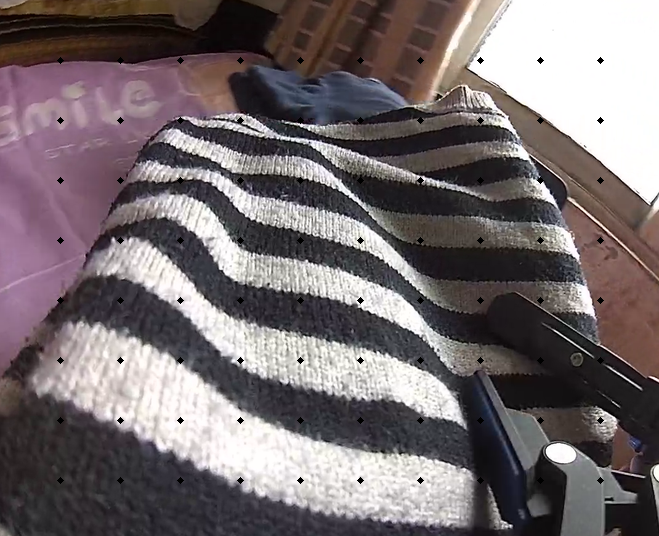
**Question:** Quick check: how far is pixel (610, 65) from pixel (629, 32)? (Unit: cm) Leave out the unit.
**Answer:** 9.8

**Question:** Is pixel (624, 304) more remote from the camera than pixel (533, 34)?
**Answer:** no

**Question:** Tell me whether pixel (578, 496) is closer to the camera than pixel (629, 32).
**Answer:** yes

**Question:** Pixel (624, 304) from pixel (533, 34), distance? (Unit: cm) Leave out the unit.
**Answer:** 55.3

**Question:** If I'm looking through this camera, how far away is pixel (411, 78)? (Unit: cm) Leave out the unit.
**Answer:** 51.0

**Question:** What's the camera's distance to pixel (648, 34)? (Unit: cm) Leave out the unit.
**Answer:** 44.4

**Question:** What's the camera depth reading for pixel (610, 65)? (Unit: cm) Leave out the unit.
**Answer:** 51.3

